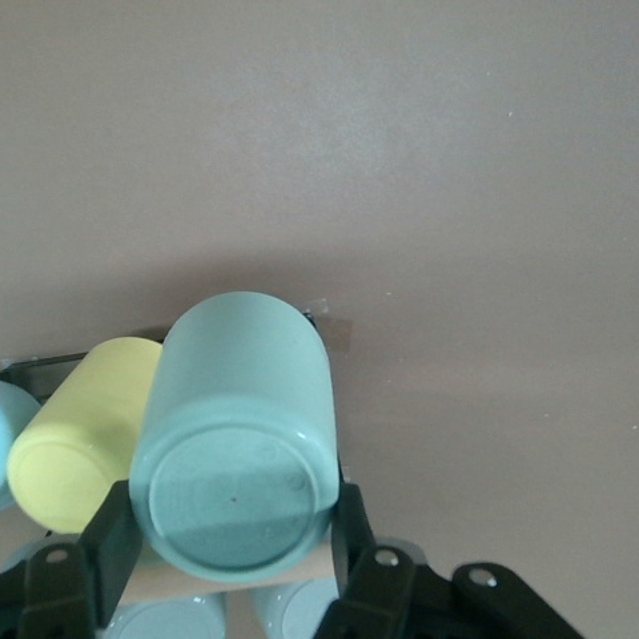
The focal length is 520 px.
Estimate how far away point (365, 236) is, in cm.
34.7
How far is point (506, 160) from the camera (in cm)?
33.5
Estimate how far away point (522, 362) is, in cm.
36.8
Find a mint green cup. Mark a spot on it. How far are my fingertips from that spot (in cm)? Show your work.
Where the fingertips would meet: at (239, 509), depth ≈ 16.4 cm
Mint green cup: at (233, 482), depth ≈ 13.6 cm
Ahead = object depth − fingertip depth = 13.6 − 16.4 = -2.8 cm
Right of the fingertips ≈ 0.0 cm
Down from the fingertips ≈ -1.7 cm
Straight-line distance = √(ahead² + right² + down²) = √((-2.8)² + 0.0² + (-1.7)²) = 3.3 cm
